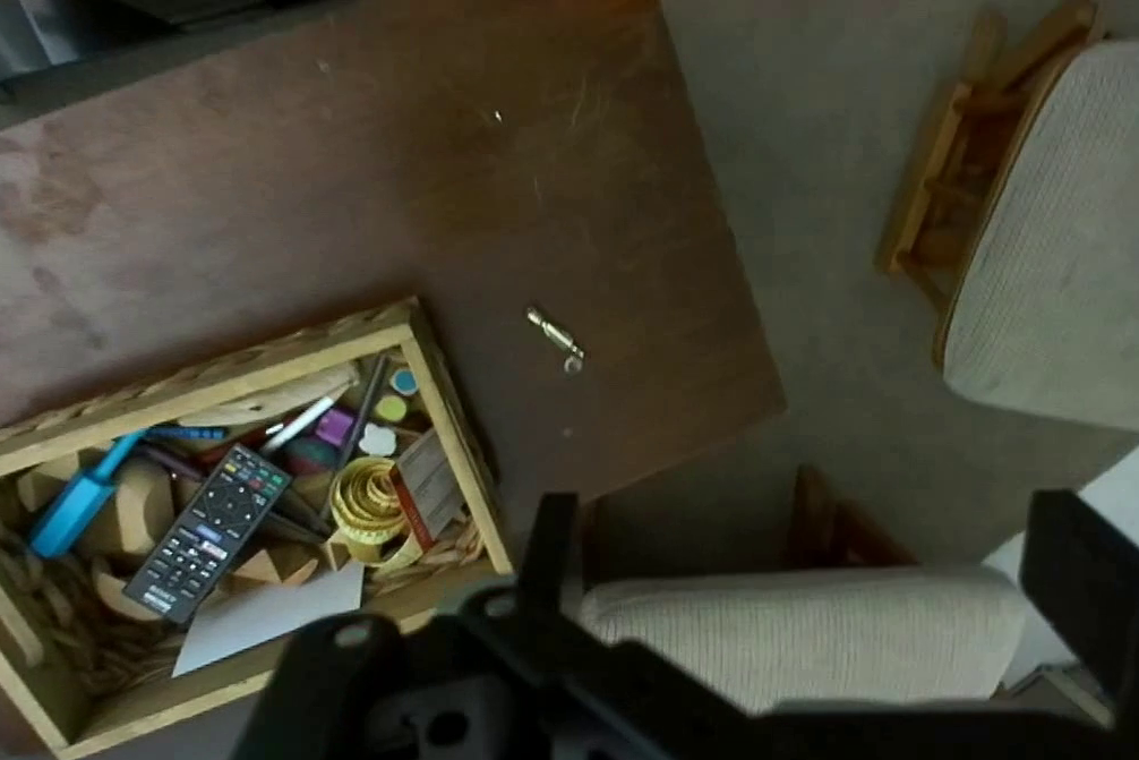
> how far is the white card at (267, 618) from the black remote at (204, 531) in real life
78mm.
> Planning a pinch grasp: is the black remote at (204, 531) narrower than the 100mm finger gap? (Y/N)
Y.
> Can you estimate how long the black remote at (204, 531) is?
136mm.
> From where this photo was taken, how far away is the black remote at (204, 531)?
597mm.
> How far is the coiled yellow measuring tape at (365, 497) from where the picture was taken?
617mm.
